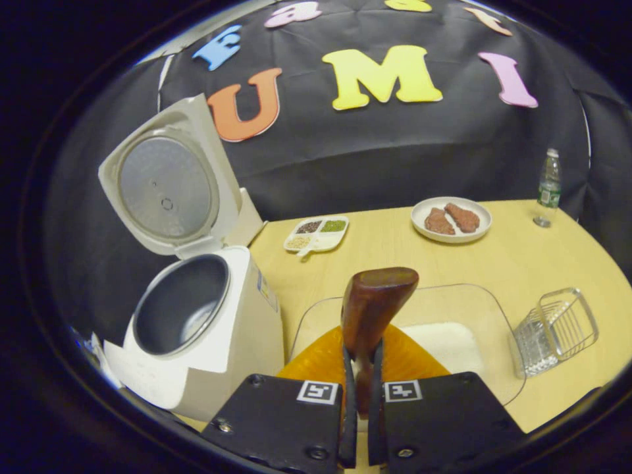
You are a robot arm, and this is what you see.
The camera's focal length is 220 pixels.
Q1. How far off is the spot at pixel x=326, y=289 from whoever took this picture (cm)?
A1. approx. 38.4 cm

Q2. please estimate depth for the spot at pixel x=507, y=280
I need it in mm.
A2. approx. 241 mm

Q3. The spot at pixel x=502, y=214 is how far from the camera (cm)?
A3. approx. 39.5 cm

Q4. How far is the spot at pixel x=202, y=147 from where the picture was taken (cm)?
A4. approx. 20.8 cm

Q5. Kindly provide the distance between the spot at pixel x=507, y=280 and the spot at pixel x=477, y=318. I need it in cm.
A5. approx. 11.3 cm

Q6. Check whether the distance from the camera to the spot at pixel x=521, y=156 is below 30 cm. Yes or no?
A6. no

